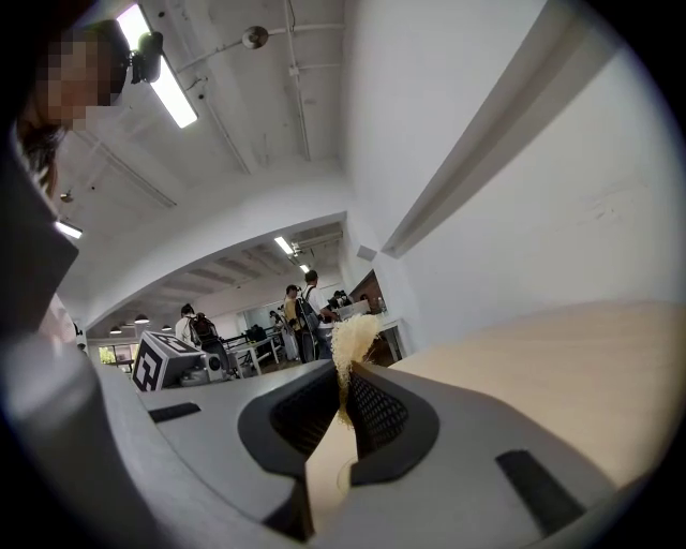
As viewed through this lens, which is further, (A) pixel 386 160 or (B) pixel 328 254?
(B) pixel 328 254

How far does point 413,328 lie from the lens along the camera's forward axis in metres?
1.574

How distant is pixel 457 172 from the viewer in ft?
2.055

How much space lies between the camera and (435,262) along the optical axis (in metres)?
1.069

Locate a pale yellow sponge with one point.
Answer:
(352, 338)

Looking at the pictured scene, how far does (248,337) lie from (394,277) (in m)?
4.919

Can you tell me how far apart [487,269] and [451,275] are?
0.283 metres

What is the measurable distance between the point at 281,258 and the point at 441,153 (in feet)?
17.542

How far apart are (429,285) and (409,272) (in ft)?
0.986

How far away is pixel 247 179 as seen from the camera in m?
2.022

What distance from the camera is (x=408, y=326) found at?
159.1cm

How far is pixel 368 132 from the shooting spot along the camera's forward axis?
3.478 feet

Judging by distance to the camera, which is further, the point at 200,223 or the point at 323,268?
the point at 323,268

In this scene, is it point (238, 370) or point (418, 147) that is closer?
point (418, 147)

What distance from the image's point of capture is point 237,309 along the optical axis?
4964 mm

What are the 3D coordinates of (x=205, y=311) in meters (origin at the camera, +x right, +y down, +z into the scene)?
(-5.159, 1.209, 4.795)

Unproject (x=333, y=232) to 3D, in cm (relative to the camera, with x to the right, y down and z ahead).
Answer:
(-30.7, -123.6, 419.2)

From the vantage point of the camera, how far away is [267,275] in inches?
203.57
